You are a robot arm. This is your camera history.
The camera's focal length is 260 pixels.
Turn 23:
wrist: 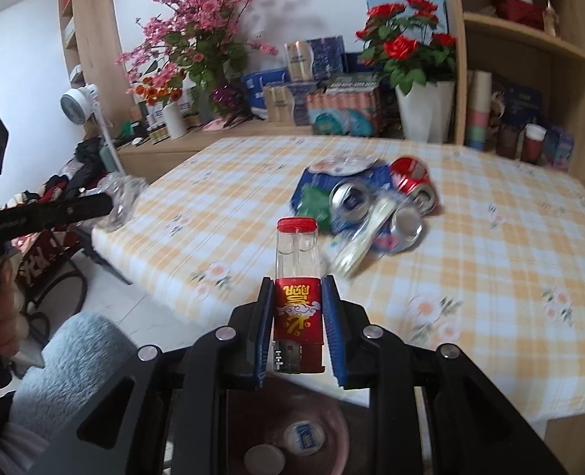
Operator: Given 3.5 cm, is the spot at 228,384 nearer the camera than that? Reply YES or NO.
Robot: NO.
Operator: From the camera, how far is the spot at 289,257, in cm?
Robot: 12.9 cm.
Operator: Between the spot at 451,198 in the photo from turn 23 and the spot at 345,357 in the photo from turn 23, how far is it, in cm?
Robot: 41.0 cm.
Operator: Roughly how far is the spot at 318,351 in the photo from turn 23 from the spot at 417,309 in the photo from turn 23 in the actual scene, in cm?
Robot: 18.6 cm.
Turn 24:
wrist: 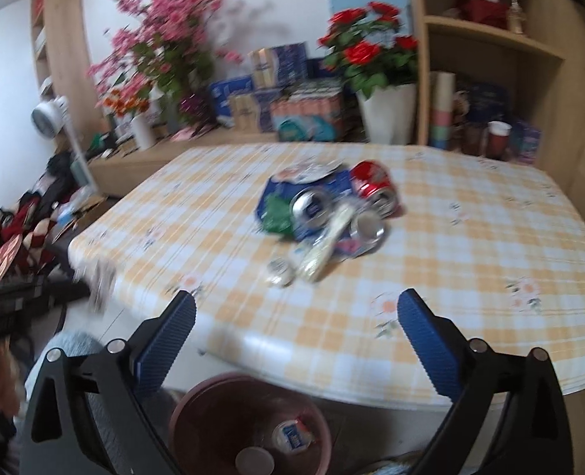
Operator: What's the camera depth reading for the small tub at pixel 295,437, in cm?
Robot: 44.9 cm.
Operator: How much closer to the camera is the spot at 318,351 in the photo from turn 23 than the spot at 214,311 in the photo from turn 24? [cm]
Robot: 19.5 cm.
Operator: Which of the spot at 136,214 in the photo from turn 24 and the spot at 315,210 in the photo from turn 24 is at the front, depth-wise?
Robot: The spot at 315,210 in the photo from turn 24.
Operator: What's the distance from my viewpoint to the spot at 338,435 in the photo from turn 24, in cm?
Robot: 51.1 cm.
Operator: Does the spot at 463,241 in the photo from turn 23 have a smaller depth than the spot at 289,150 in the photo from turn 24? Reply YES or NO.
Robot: YES.
